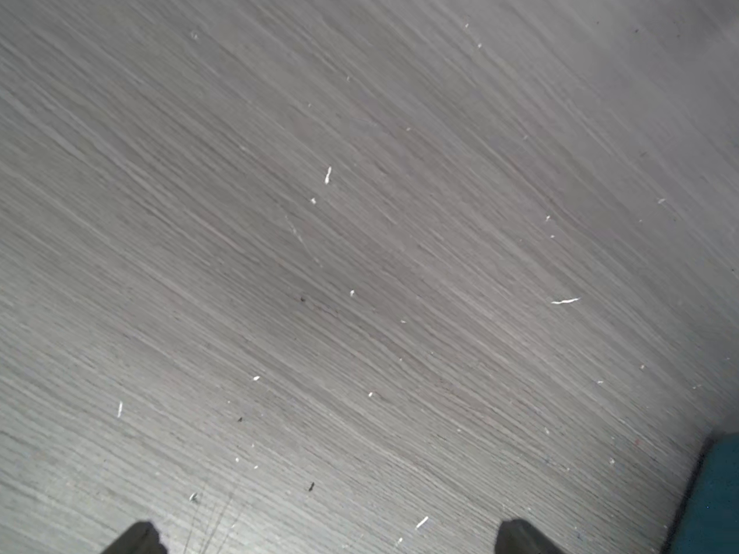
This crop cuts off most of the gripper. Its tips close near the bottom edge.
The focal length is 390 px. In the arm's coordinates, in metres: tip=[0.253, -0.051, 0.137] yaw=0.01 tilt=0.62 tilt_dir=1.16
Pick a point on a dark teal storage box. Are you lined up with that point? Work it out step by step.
Dark teal storage box: pixel (734, 542)
Spot straight below the gripper: (255, 444)
Offset right in the image ≈ 0.300 m
Offset up in the image ≈ -0.066 m
Image right, in the arm's axes = (cos(yaw), sin(yaw)) = (cos(0.01), sin(0.01)) = (1.000, 0.010)
Image up, in the arm's axes = (-sin(yaw), cos(yaw)) = (-0.010, 1.000)
Move = offset right * image right + offset up * image up = 0.300 * (1.000, 0.010) + (-0.066) * (-0.010, 1.000) = (0.301, -0.063) m
New position = tip + move = (0.253, -0.051) + (0.301, -0.063) = (0.554, -0.114) m
Length of the move = sqrt(0.301^2 + (-0.063)^2) = 0.308 m
Lined up (within 0.02 m)? 0.308 >= 0.02, so no
